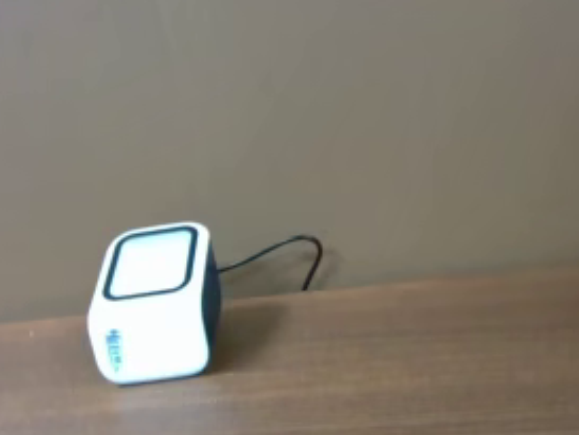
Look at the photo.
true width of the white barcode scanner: 3.9 in
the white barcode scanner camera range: 20.5 in
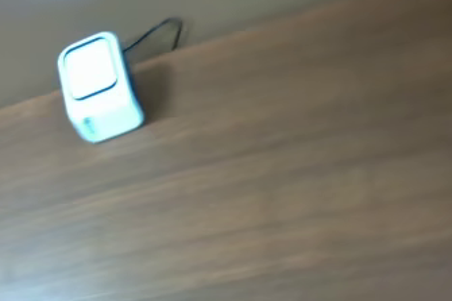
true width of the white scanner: 3.7 in
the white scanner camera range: 22.5 in
